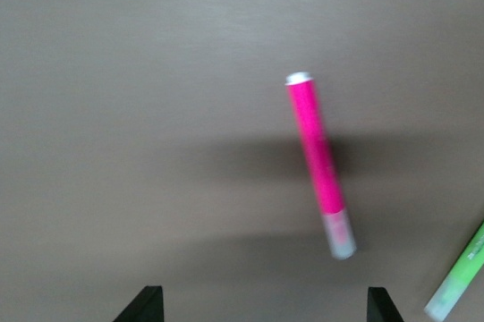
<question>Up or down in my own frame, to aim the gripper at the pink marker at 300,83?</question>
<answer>Up</answer>
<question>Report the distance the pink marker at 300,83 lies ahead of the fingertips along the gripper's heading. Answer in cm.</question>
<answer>6.2 centimeters</answer>
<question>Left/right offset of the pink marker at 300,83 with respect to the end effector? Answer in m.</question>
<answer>Right by 0.018 meters</answer>
